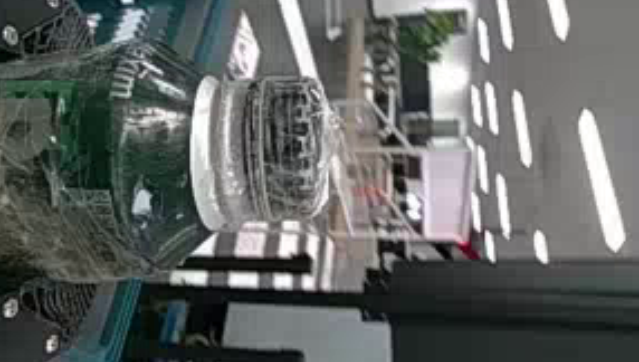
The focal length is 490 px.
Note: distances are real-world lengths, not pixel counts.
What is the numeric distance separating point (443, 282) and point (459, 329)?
0.119 m

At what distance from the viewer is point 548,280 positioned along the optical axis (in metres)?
1.268

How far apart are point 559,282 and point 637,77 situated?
10.379 ft

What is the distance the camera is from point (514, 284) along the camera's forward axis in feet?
4.122

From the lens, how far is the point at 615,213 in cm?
396.6

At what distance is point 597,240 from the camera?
4.311 m

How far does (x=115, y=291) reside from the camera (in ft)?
1.198

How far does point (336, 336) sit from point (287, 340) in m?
0.207

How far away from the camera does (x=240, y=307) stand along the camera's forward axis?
2.160 m

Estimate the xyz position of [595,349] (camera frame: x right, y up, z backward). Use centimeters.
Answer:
(63.6, -39.1, -119.6)

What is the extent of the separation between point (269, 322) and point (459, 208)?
93.9cm

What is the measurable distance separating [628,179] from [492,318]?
318.2cm

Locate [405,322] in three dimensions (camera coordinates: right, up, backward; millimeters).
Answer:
(215, -362, -1273)

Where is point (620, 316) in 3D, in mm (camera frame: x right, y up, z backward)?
(669, -302, -1158)

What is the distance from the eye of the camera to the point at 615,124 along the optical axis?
4.029 m

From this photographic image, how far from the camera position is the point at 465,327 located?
1245 millimetres

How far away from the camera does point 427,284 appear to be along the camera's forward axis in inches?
50.80
